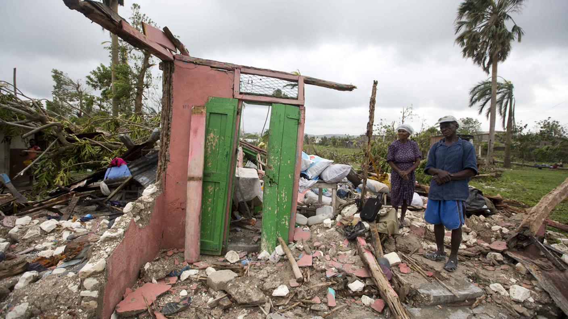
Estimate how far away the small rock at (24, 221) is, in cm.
416.8
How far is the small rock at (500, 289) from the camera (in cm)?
290.2
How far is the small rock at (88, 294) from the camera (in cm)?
221.9
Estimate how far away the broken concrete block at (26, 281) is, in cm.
238.9
